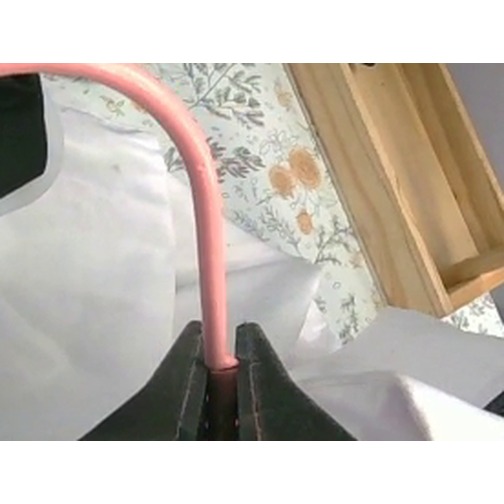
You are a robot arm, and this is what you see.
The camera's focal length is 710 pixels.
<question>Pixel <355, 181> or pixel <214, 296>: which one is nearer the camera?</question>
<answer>pixel <214, 296></answer>
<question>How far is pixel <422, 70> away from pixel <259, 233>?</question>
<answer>about 37.1 cm</answer>
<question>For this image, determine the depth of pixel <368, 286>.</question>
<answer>about 62.3 cm</answer>
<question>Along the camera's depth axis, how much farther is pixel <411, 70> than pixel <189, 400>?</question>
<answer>about 70.8 cm</answer>
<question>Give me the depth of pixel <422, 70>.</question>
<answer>about 80.1 cm</answer>
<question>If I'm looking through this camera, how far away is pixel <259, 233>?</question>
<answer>about 54.2 cm</answer>
